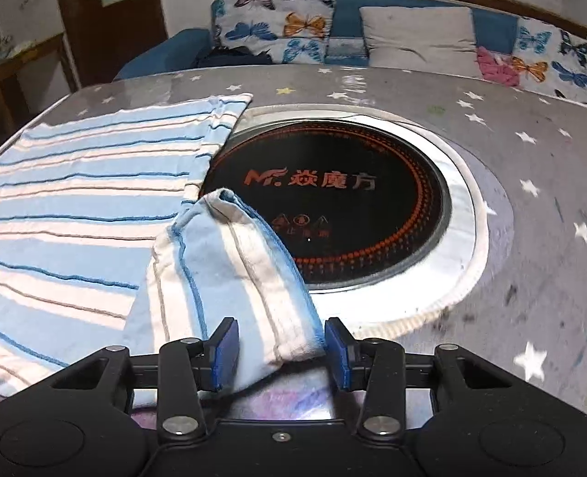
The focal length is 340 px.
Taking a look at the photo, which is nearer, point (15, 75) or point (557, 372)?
point (557, 372)

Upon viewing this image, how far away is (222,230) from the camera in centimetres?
20.4

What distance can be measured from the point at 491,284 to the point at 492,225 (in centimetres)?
6.3

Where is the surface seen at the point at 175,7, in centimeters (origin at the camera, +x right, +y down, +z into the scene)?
(-73.1, -146.2, 171.2)

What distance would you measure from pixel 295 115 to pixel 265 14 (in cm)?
147.9

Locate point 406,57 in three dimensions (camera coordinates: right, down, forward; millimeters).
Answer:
(554, -878, 1438)

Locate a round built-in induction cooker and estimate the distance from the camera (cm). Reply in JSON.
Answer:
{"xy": [337, 202], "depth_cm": 26.4}

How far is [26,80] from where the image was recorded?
205.6cm

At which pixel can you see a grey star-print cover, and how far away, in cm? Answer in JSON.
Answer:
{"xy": [557, 221], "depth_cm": 23.5}

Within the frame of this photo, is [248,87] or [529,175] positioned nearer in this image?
[529,175]

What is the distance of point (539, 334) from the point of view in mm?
167

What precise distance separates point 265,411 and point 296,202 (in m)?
0.161

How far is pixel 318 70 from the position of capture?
50.3 centimetres

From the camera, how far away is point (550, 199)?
257mm

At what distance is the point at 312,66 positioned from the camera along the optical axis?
0.523m

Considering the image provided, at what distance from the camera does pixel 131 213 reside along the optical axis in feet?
0.829

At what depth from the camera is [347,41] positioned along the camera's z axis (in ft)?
5.215

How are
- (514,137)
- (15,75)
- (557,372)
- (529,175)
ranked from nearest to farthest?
(557,372)
(529,175)
(514,137)
(15,75)

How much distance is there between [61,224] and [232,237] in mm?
175
